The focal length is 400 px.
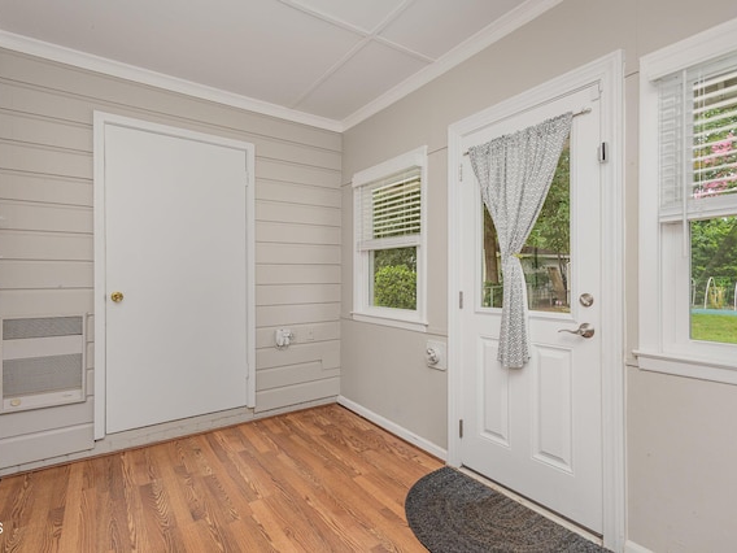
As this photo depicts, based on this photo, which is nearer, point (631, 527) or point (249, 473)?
point (631, 527)

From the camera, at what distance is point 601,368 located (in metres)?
1.81

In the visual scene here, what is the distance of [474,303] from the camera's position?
8.06 ft

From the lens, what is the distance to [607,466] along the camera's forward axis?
177 centimetres

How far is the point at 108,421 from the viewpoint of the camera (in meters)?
2.76

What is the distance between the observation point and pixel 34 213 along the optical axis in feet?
8.38

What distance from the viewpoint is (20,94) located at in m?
2.51

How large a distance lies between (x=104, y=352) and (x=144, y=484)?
927 millimetres

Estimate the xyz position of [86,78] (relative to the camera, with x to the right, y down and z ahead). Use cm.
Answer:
(-189, -133, 271)

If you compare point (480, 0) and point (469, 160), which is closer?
point (480, 0)

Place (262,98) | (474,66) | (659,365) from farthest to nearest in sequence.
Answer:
(262,98) > (474,66) > (659,365)

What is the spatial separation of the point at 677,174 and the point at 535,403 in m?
1.25

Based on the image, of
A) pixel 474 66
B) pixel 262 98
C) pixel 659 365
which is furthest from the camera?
pixel 262 98

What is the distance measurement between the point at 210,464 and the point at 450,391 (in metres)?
1.64

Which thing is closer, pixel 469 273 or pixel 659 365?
pixel 659 365

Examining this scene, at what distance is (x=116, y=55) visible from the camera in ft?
8.78

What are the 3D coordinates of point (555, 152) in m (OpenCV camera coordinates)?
(0.94, -0.62, 1.97)

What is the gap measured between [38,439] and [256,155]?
97.6 inches

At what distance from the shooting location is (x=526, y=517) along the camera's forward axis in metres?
2.00

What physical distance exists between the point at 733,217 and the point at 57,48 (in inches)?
148

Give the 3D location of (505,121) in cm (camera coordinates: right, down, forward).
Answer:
(78, -88, 226)

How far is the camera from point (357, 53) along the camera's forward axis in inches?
103

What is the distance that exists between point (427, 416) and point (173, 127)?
2807mm
